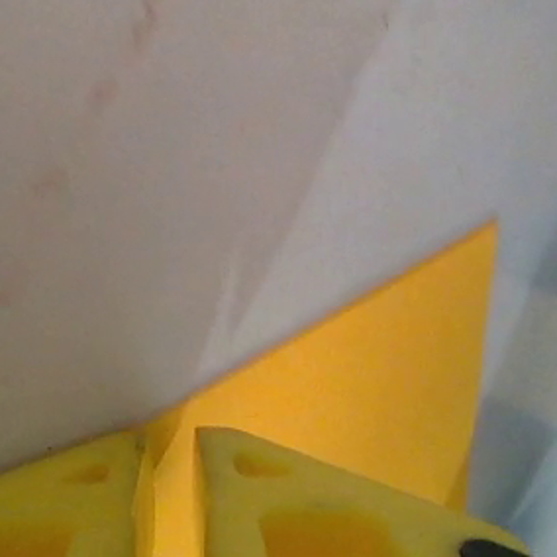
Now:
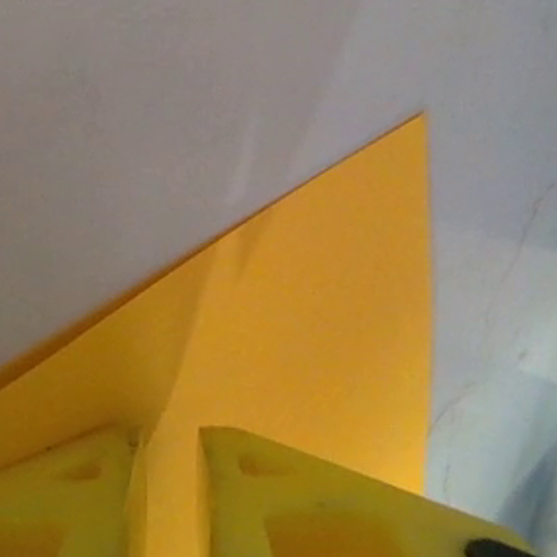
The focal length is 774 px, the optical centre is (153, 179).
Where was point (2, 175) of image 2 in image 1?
[157, 400]
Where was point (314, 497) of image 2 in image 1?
on the gripper
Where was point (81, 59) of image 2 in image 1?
[220, 303]
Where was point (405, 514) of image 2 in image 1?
on the gripper
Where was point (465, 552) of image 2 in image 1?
on the gripper
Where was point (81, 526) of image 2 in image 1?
on the gripper
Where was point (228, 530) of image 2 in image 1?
on the gripper
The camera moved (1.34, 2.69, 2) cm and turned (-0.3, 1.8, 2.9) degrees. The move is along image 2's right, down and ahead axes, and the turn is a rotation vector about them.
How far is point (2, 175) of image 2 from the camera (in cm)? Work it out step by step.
In image 1: (157, 400)
Lens distortion: small
Without the rotation = (157, 400) rotated by (0.3, -1.8, -2.9) degrees = (144, 396)
Shift in y = 396 - 175 = 221 px
Pixels from centre = 396 - 179 = 217 px
Depth = (focal length * move down - pixels from centre * move ahead) / shift = (774 * 2.69 - 217 * 2) / 221 = (2082.06 - 434) / 221 = 1648.06 / 221 = 7.5 cm
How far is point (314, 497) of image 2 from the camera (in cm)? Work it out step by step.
In image 1: it moves with the camera, so can't triangulate
Depth by eye: about 7.2 cm
